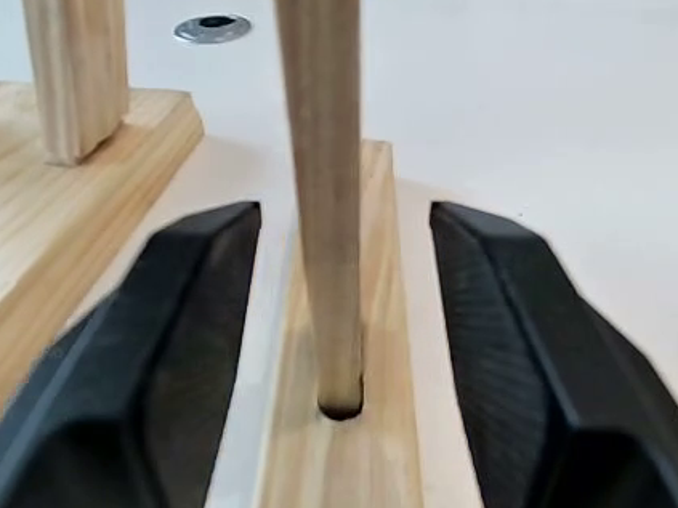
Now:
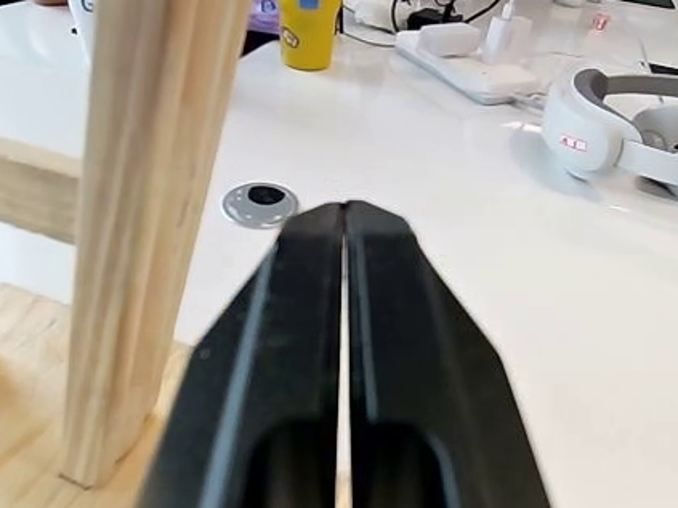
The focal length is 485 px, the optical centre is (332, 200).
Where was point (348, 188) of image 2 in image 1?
hidden
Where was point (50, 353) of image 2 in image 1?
[22, 107]
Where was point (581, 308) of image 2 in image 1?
[530, 50]
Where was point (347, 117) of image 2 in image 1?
out of view
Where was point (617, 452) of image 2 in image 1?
[570, 121]
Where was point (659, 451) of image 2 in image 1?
[609, 115]
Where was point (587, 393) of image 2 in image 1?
[540, 94]
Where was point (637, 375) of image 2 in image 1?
[585, 79]
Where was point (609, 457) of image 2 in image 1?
[563, 125]
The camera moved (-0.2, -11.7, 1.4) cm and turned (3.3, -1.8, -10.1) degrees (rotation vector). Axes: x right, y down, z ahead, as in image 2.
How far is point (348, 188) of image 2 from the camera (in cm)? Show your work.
Same point in image 1: hidden, so can't triangulate
Depth by eye: about 37.4 cm
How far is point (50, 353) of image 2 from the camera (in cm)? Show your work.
Same point in image 1: (22, 107)
Lens distortion: small
With the camera's turn undone = (22, 107) rotated by (-3.3, 1.8, 10.1) degrees = (64, 87)
Shift in y = 87 - 353 = -266 px
Pixels from centre = 87 - 200 = -113 px
Depth = (focal length * move down - pixels from centre * move ahead) / shift = (485 * (-11.7) - (-113) * 1.4) / (-266) = (-5674.5 - (-158.2)) / (-266) = -5516.3 / (-266) = 20.7 cm
